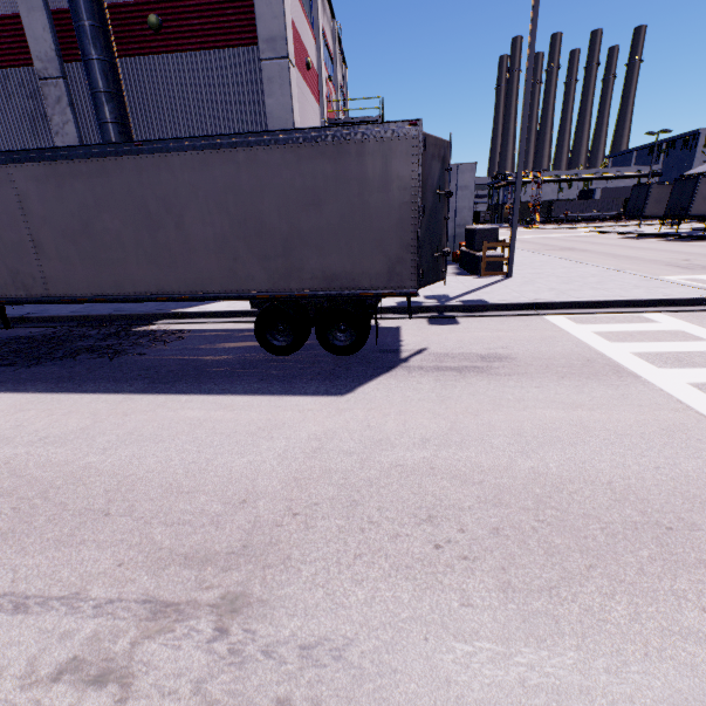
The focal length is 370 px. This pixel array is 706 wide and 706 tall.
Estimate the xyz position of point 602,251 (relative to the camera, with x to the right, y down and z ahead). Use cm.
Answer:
(1623, -662, 2452)

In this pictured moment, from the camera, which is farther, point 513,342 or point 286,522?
point 513,342

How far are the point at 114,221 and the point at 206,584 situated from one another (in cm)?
700

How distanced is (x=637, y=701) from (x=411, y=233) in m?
6.13

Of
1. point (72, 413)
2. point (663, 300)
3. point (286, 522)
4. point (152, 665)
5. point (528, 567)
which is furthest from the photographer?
point (663, 300)

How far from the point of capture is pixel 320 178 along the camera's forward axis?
650 centimetres

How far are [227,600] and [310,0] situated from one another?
80.1 ft

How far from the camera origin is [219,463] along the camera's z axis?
4.27m

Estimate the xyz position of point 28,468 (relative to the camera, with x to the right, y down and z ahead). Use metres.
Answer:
(-3.77, 1.35, 4.33)

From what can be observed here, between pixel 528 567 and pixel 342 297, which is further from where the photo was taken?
pixel 342 297

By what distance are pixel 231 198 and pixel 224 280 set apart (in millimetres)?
1499

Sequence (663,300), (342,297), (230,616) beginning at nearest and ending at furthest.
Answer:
(230,616)
(342,297)
(663,300)

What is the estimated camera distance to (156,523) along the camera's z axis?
3419 millimetres

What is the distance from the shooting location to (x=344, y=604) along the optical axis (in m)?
2.61

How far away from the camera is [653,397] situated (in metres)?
5.31

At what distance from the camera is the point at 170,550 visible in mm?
3122

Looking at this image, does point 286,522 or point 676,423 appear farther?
point 676,423

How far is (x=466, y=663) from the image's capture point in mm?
2232

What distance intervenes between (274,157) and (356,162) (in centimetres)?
142

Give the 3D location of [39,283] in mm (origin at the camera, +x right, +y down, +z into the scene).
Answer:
(-6513, -1429, 7783)

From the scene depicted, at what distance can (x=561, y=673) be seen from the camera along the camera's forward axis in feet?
7.08

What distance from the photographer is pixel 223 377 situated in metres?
6.72

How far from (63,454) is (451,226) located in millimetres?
20981
